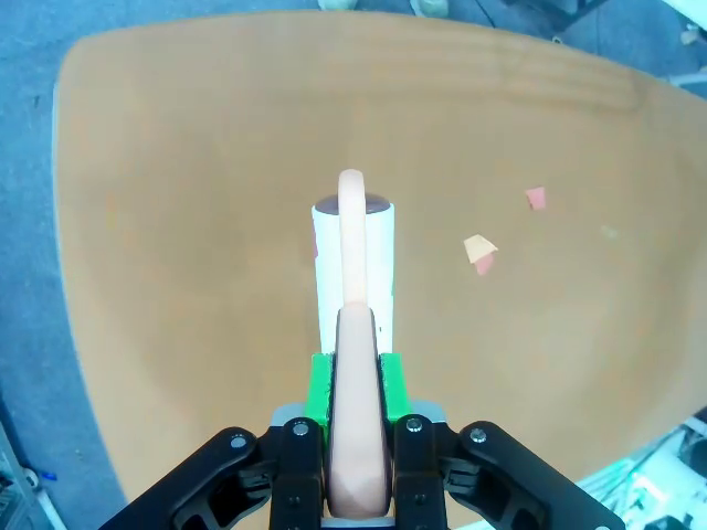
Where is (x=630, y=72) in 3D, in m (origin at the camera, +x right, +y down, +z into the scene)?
(0.364, -0.261, 0.388)

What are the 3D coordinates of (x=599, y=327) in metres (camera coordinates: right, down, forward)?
(0.308, 0.070, 0.432)

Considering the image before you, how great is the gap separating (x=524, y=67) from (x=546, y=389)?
14.36 inches

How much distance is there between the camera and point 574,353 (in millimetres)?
429

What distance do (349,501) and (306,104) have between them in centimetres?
30.4

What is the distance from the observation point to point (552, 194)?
1.259ft

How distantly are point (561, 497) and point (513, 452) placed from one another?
0.020m

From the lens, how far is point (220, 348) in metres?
0.335

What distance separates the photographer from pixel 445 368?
0.388 m

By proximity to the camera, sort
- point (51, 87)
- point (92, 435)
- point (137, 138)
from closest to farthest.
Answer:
point (137, 138) < point (51, 87) < point (92, 435)

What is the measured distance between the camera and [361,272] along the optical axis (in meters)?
0.172

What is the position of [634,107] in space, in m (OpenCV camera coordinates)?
(0.365, -0.212, 0.396)

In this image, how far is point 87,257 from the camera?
0.971 feet

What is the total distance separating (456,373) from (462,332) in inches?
1.74

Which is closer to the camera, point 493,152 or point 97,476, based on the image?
point 493,152

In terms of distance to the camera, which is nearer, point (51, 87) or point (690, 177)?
point (690, 177)

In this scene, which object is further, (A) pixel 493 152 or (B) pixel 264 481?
(A) pixel 493 152

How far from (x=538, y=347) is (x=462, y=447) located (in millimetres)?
364

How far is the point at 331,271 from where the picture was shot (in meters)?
0.188

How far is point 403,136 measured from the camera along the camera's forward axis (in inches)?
13.37

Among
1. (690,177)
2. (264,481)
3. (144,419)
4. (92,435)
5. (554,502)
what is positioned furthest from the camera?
(92,435)

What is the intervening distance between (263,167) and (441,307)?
0.207m

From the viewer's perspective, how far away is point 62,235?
0.942 feet
